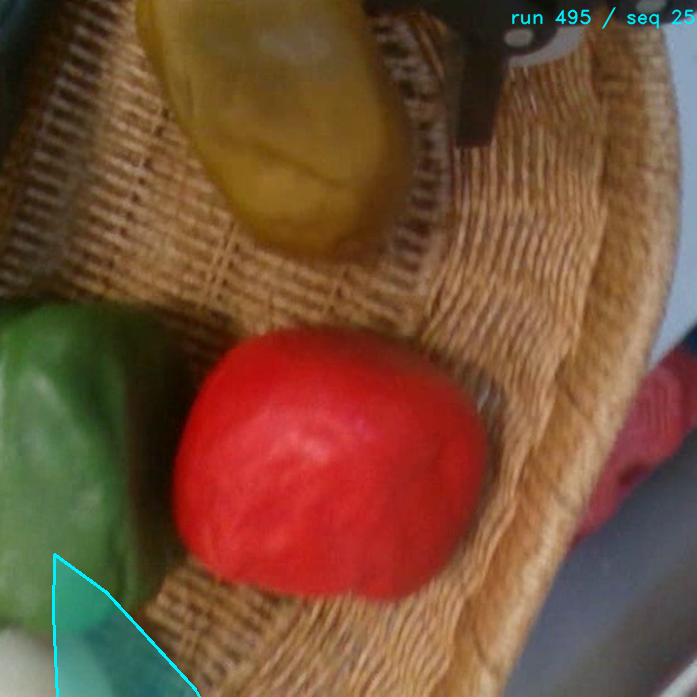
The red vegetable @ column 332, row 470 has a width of 7.4cm.
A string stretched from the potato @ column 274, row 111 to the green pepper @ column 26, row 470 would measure 10.0cm.
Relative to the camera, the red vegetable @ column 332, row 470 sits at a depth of 23.0cm.
